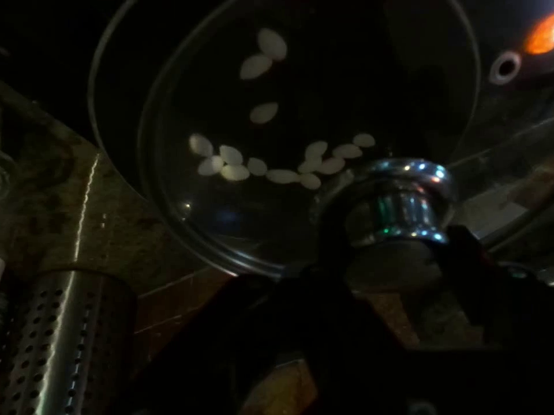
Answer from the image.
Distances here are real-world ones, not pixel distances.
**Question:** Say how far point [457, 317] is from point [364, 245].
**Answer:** 22.3cm.

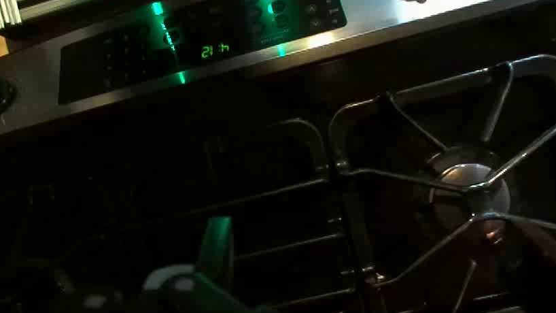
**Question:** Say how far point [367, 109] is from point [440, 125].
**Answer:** 7.2cm.

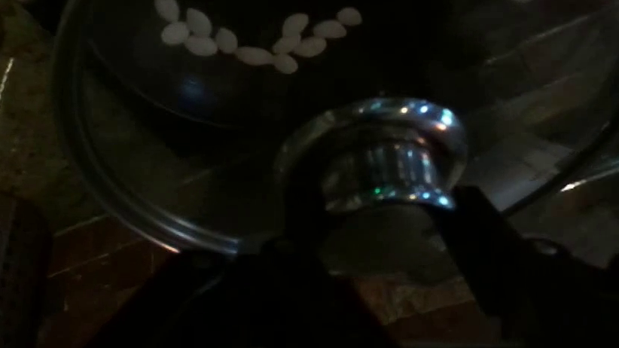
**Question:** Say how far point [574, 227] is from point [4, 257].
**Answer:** 45.5cm.

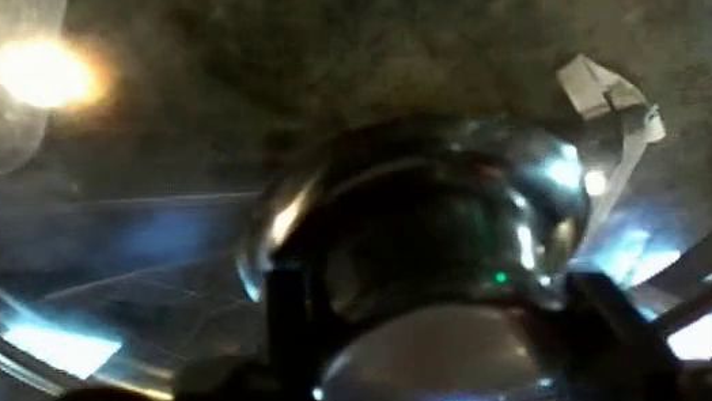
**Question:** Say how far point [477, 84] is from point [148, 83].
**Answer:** 6.1cm.

